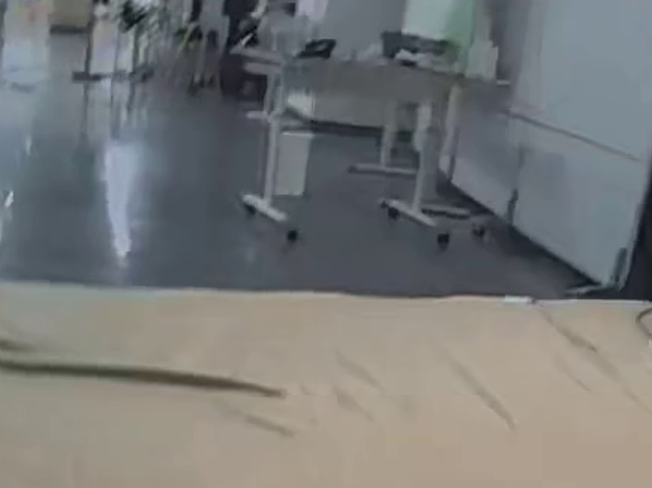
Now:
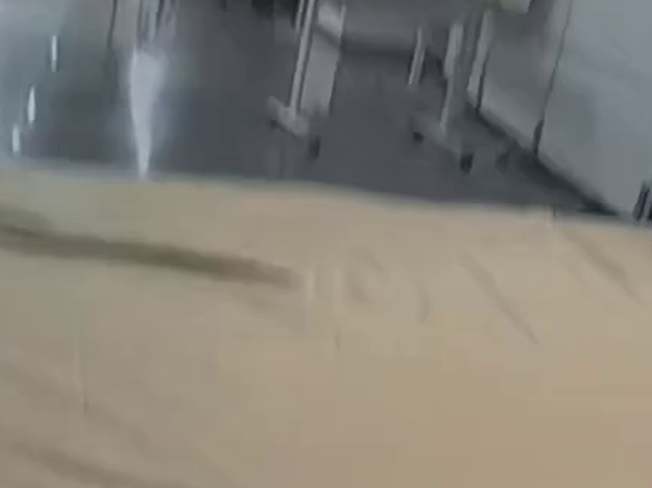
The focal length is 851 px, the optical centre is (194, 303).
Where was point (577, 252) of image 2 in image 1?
[556, 334]
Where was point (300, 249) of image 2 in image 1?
[281, 356]
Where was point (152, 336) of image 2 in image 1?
[141, 458]
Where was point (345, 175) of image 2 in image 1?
[321, 274]
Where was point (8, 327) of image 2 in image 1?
[0, 457]
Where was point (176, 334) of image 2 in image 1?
[164, 455]
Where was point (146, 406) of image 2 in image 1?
out of view
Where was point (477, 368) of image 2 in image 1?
[461, 468]
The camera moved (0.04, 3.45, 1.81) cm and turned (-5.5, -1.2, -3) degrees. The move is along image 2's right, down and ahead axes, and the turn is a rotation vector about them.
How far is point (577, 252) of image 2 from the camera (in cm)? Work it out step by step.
Same point in image 1: (556, 334)
Lens distortion: too large to triangulate
Depth ~ 113.4 cm
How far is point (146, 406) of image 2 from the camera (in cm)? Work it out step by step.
Same point in image 1: out of view, so can't triangulate
Depth ~ 62.0 cm
